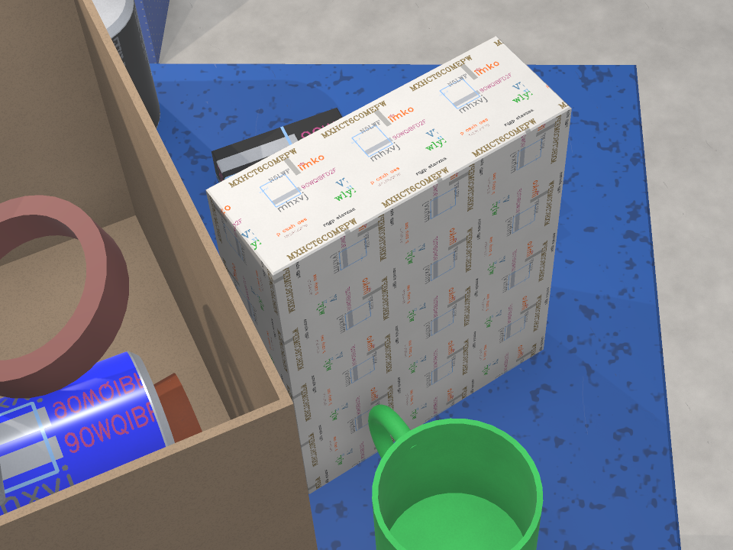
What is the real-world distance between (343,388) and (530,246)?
12.2 cm

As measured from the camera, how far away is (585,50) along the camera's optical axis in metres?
2.149

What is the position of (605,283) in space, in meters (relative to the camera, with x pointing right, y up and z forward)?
(0.146, -0.005, 0.857)

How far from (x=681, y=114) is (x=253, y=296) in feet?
4.977

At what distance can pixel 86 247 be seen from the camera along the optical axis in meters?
0.667

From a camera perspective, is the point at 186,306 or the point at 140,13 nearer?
the point at 186,306

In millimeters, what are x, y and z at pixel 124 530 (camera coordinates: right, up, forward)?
(-101, -106, 582)

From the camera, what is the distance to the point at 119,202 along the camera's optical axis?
0.883 metres

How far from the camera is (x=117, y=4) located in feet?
2.813

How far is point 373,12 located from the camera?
221.5cm

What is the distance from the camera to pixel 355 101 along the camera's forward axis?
0.951 m

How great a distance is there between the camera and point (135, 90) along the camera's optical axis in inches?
26.21

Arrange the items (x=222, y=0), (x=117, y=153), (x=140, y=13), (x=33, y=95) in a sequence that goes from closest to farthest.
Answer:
1. (x=33, y=95)
2. (x=117, y=153)
3. (x=140, y=13)
4. (x=222, y=0)

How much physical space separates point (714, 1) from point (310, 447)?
1.649 metres

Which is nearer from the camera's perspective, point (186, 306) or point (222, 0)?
point (186, 306)

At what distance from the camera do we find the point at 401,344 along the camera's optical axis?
2.368 ft

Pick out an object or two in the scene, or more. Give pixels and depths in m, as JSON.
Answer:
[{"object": "box", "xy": [402, 249], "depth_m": 0.657}]

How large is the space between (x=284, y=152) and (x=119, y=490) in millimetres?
180
